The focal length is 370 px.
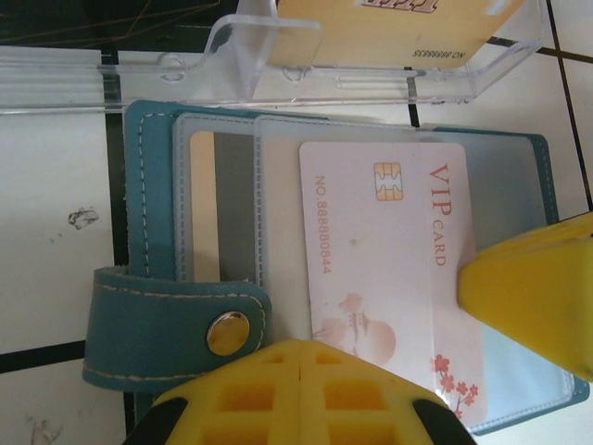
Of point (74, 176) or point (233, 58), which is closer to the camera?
point (74, 176)

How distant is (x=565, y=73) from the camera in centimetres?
17.8

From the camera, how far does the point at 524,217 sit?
0.434ft

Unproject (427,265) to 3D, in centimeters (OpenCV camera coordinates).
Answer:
(4.0, 1.2, 11.0)

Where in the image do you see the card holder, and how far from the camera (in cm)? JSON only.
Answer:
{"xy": [148, 195], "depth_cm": 8.8}

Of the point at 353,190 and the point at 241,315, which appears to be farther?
the point at 353,190

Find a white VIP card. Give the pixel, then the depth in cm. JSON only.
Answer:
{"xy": [390, 279], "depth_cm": 10.5}

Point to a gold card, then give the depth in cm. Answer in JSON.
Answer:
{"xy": [371, 37], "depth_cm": 11.3}

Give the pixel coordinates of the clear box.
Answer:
[168, 79]

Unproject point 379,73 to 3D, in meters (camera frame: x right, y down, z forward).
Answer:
(0.030, -0.054, 0.130)

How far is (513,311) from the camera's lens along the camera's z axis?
0.319 feet

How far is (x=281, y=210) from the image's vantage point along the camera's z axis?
9.7cm

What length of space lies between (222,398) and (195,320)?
0.016m

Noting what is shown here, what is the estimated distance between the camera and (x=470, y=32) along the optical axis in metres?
0.125

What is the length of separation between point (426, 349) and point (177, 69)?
10.7 cm

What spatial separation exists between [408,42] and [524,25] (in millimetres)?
93

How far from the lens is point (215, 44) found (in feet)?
0.334

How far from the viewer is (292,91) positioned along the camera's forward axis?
0.375 ft

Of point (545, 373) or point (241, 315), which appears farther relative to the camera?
point (545, 373)

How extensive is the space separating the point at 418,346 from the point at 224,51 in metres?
0.103

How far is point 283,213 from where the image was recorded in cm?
9.8
